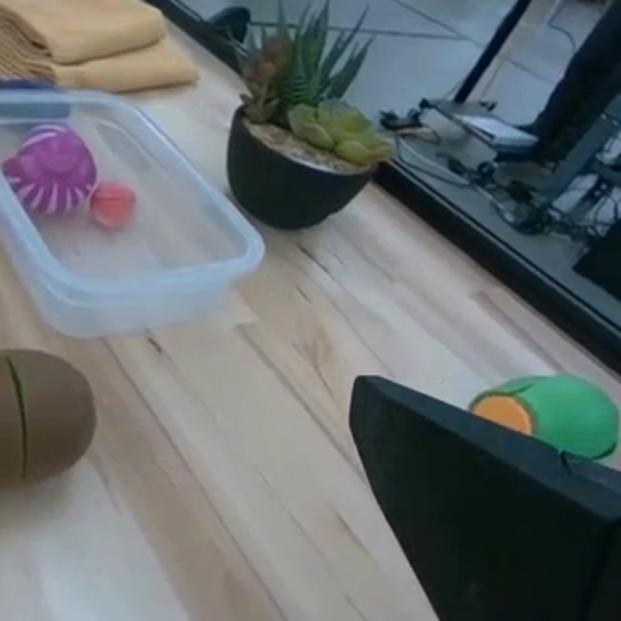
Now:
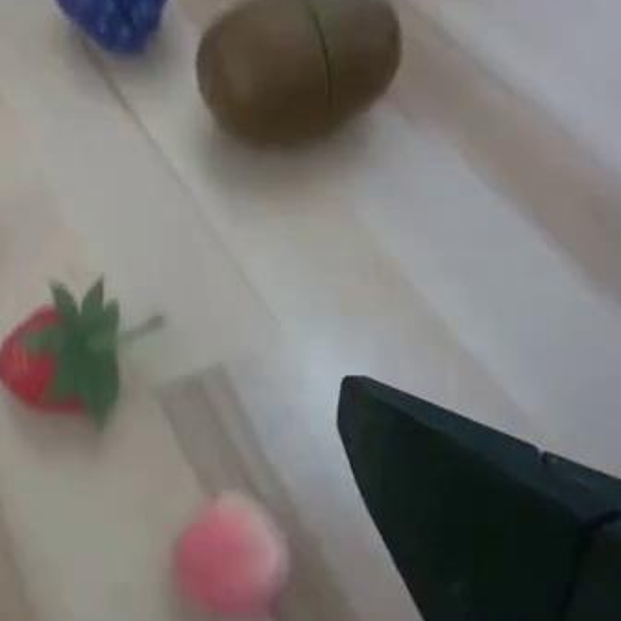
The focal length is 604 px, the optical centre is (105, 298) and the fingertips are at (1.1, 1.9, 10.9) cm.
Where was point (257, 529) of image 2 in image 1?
out of view
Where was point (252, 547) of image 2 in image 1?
out of view
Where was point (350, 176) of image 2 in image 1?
[39, 529]
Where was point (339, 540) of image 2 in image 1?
out of view
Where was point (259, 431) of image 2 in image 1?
out of view
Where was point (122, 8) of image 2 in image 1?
out of view
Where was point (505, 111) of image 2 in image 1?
[178, 483]
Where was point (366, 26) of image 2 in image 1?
[65, 404]
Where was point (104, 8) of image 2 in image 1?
out of view
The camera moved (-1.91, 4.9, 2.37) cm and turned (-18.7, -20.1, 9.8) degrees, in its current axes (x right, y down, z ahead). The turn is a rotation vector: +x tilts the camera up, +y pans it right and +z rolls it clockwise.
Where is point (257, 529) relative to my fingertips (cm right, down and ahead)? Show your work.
Same point in image 1: out of view, so can't triangulate
Estimated depth ≈ 14.3 cm
Right of the camera = (x − centre x) × depth ÷ focal length = (257 − 105) × 14.3 ÷ 604 = 3.6 cm
Down from the camera = (y − centre y) × depth ÷ focal length = (529 − 298) × 14.3 ÷ 604 = 5.5 cm
From the fingertips = (right, down, depth) − fingertips = (3.6, 5.5, 14.3) − (1.1, 1.9, 10.9) = (2.5, 3.6, 3.4) cm
Between the fingers? no
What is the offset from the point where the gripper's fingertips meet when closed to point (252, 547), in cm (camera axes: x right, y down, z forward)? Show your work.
Same point in image 1: out of view, so can't triangulate
Estimated depth ≈ 14.1 cm
Right of the camera = (x − centre x) × depth ÷ focal length = (252 − 105) × 14.1 ÷ 604 = 3.4 cm
Down from the camera = (y − centre y) × depth ÷ focal length = (547 − 298) × 14.1 ÷ 604 = 5.8 cm
From the fingertips = (right, down, depth) − fingertips = (3.4, 5.8, 14.1) − (1.1, 1.9, 10.9) = (2.3, 3.9, 3.2) cm
Between the fingers? no
